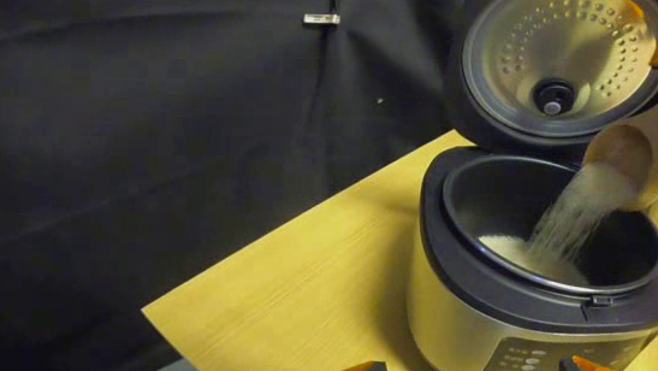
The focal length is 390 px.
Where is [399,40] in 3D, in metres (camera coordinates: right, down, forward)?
(0.146, -0.392, 0.850)

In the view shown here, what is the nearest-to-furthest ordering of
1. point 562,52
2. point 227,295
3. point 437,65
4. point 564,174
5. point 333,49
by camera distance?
1. point 562,52
2. point 564,174
3. point 227,295
4. point 437,65
5. point 333,49

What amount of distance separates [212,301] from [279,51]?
26.15 inches

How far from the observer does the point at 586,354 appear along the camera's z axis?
18.7cm

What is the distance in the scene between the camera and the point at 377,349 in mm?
322

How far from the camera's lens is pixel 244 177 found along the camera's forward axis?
0.913m

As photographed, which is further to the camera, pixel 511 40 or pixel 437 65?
pixel 437 65

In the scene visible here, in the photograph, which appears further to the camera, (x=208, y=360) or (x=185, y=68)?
(x=185, y=68)

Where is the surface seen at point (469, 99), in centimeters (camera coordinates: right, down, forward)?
(12.7, -9.3, 33.3)

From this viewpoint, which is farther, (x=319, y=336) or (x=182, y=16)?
(x=182, y=16)

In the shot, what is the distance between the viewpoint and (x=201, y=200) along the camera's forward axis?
2.740ft

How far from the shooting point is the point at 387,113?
36.85 inches

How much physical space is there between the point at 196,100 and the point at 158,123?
9.8 cm

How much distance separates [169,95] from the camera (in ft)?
2.240

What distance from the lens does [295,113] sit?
0.959 metres

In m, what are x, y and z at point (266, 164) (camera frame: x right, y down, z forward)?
(-0.159, -0.058, 0.952)

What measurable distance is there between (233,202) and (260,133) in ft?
0.635

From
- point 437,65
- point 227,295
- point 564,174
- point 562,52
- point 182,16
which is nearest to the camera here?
point 562,52

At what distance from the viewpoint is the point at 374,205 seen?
53.3 centimetres

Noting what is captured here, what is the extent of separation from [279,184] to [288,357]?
72.4 centimetres

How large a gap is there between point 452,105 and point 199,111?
57.0 centimetres

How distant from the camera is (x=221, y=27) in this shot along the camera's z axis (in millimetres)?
700

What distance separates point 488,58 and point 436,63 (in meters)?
0.556
